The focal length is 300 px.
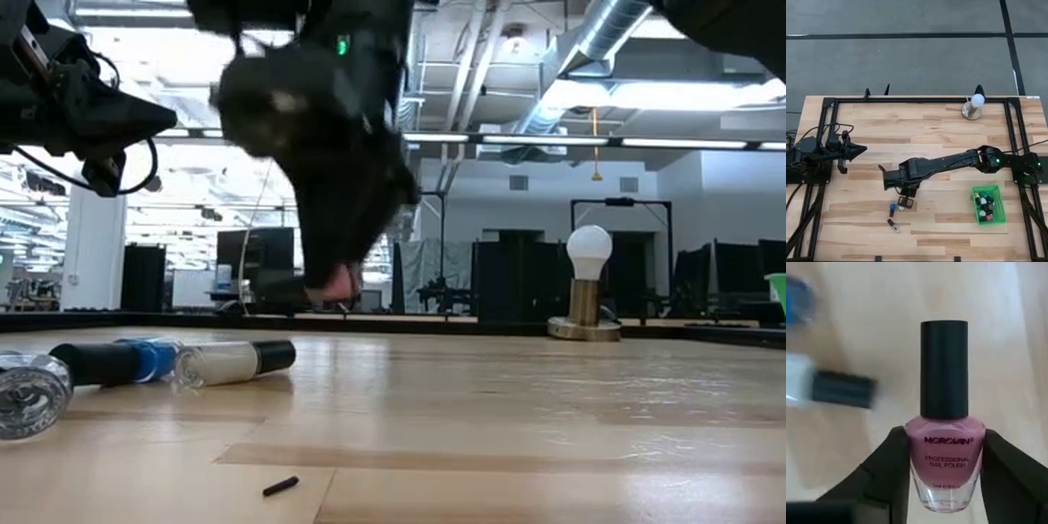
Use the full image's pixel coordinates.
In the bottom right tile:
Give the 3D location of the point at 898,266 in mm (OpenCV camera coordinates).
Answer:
(-9, -59, 138)

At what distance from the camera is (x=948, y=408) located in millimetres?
92

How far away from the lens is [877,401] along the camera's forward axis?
6.08 inches

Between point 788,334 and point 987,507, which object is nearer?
point 987,507

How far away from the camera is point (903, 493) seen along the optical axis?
0.078m

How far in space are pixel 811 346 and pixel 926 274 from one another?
66 mm

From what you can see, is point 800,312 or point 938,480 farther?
point 800,312

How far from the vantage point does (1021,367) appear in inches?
5.78

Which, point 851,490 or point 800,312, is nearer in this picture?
point 851,490

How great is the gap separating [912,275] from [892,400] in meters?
0.061

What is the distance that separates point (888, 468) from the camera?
74 mm

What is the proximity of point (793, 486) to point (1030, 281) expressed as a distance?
16.3 centimetres

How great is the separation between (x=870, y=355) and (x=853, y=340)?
0.037 ft

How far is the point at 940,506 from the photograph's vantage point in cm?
9.9

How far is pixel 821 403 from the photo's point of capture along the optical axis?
0.156 m

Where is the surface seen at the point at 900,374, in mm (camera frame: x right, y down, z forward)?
(-8, -9, 150)

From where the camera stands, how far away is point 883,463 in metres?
0.078
